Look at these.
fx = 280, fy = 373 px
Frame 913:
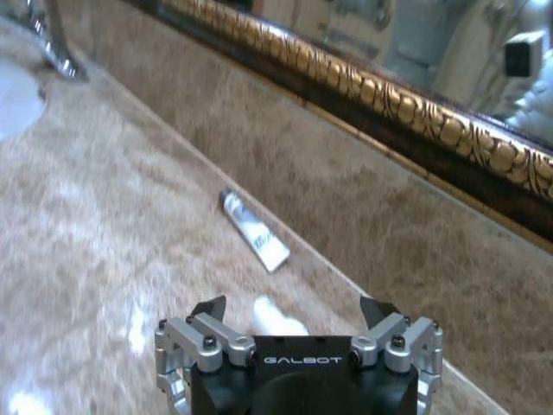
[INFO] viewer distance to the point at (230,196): 374 mm
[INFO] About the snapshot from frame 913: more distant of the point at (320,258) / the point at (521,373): the point at (320,258)
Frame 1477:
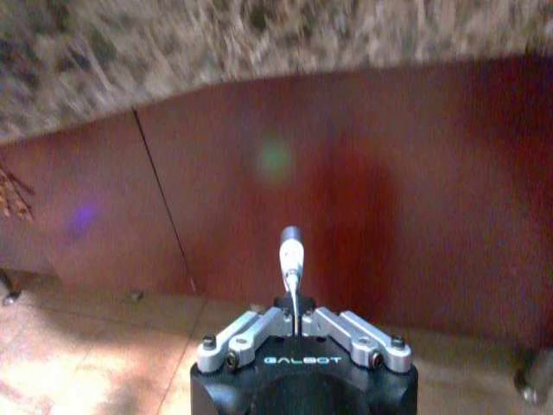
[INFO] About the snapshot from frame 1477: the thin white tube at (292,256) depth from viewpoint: 228 mm
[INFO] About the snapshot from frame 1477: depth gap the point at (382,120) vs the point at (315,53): 71 mm
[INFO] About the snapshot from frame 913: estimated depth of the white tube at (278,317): 278 mm
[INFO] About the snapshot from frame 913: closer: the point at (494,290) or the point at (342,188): the point at (494,290)
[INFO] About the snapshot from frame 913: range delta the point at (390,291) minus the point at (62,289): 58 mm
